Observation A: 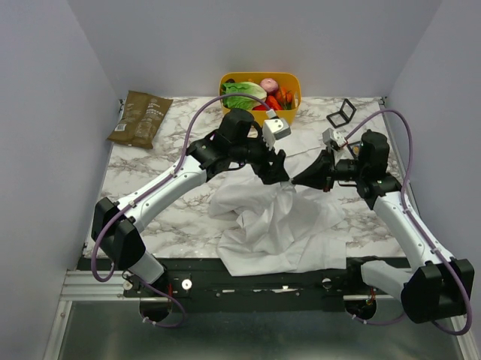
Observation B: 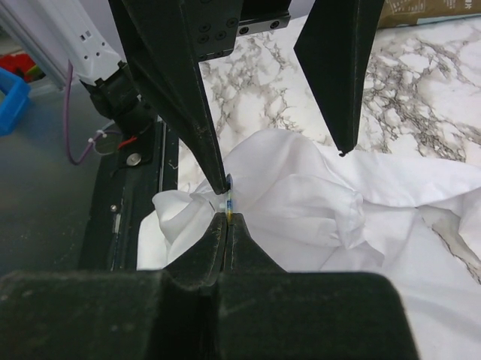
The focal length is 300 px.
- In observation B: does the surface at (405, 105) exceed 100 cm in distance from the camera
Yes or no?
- no
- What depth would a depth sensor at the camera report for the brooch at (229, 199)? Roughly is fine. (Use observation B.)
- approx. 15 cm
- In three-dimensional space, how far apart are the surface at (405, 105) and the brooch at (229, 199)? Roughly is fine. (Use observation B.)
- approx. 45 cm
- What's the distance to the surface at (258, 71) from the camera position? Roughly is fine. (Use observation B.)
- approx. 62 cm
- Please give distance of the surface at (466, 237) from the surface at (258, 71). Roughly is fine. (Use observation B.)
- approx. 47 cm
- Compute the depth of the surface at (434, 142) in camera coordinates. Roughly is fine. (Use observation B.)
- approx. 43 cm
